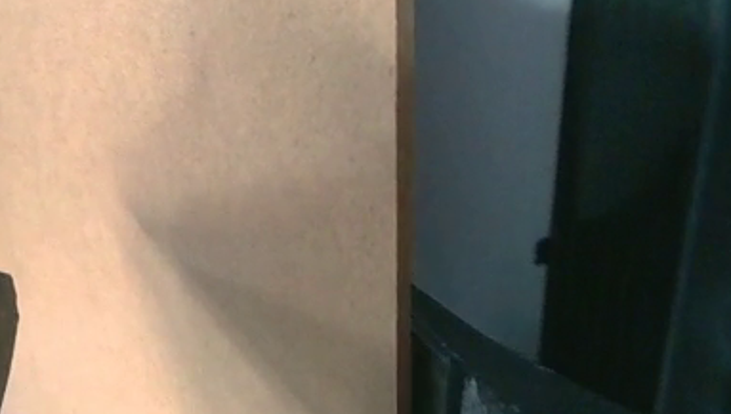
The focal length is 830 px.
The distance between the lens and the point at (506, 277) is 16cm.
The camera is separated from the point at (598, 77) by 13cm.
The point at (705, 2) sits 12cm from the camera.
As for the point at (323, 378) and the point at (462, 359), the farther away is the point at (323, 378).
